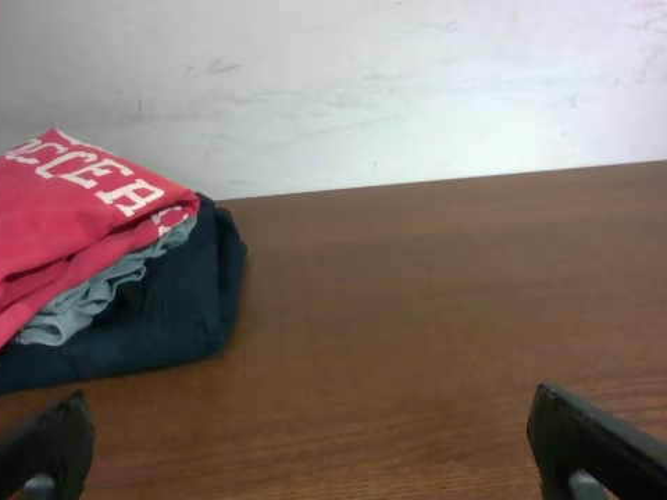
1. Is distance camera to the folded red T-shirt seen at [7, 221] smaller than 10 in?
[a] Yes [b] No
[b] No
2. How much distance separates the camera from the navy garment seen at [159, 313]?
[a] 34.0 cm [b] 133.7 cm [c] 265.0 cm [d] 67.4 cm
[a] 34.0 cm
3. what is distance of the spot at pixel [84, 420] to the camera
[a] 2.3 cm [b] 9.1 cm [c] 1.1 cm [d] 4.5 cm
[b] 9.1 cm
